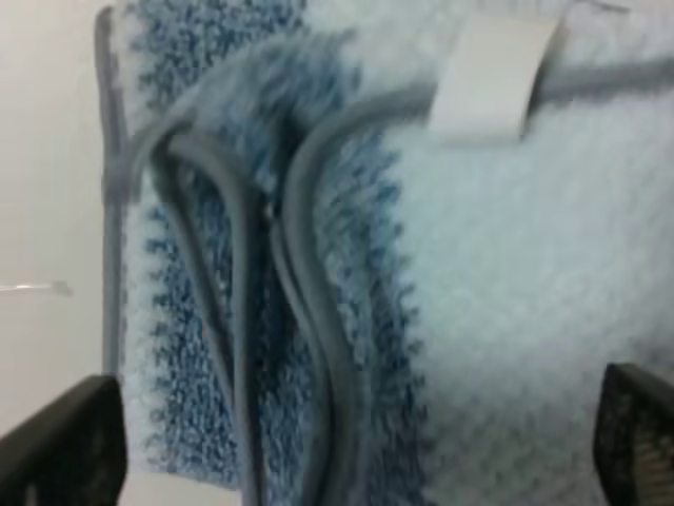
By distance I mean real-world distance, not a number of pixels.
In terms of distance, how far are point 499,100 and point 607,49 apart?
0.024 metres

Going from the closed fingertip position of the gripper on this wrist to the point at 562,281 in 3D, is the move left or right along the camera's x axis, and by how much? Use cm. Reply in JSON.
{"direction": "right", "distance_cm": 4.8}

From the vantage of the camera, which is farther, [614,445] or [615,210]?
[615,210]

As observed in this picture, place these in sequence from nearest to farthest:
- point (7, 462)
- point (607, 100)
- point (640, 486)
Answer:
point (7, 462) < point (640, 486) < point (607, 100)

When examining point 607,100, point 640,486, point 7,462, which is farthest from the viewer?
point 607,100

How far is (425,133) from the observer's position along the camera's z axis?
0.147 m

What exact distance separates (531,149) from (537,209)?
0.013 meters

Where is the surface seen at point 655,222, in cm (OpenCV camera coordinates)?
(6.8, -0.7, 14.0)

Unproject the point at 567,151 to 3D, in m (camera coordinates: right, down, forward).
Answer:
(0.049, -0.022, 0.141)

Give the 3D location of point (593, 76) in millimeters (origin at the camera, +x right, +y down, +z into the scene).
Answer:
(54, -38, 138)

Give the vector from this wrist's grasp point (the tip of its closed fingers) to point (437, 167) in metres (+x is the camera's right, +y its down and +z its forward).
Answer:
(0.020, -0.050, 0.027)

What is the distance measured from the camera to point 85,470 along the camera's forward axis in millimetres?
102

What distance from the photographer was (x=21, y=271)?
0.706ft

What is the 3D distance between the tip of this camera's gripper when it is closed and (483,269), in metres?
0.048

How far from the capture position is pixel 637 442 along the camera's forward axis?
4.15 inches

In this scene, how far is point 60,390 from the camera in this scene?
223 mm

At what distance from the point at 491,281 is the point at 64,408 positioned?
91 millimetres

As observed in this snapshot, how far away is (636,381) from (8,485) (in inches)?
3.75

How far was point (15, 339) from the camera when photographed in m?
0.221

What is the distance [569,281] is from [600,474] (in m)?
0.044

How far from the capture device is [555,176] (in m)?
0.142

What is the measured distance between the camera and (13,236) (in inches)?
8.38

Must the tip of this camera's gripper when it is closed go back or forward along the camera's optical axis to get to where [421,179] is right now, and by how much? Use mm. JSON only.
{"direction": "forward", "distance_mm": 29}

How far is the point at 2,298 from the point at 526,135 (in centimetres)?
17.6

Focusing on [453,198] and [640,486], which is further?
[453,198]

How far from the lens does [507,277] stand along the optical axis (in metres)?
0.147

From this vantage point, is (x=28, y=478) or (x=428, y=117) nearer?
(x=28, y=478)
